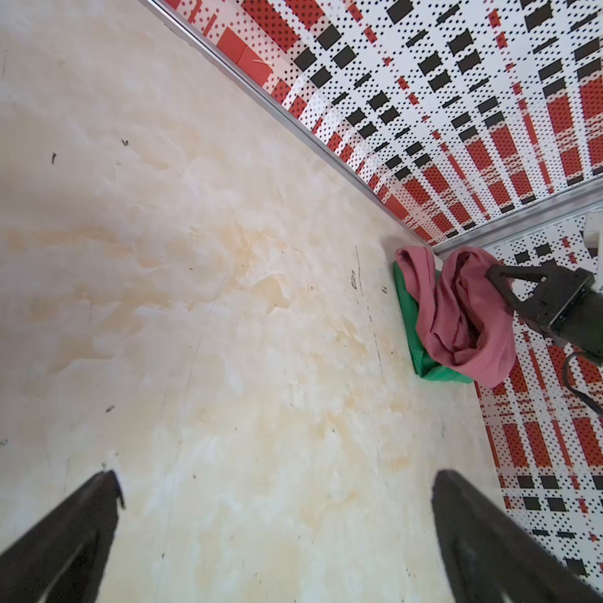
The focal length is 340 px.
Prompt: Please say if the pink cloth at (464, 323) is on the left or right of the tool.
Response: right

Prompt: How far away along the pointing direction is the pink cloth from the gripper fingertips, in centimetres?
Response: 31.2

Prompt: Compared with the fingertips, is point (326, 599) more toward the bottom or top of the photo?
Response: bottom

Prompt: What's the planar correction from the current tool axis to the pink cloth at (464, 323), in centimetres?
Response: 25.0 right, 13.4 down

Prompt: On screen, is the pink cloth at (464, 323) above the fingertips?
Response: yes

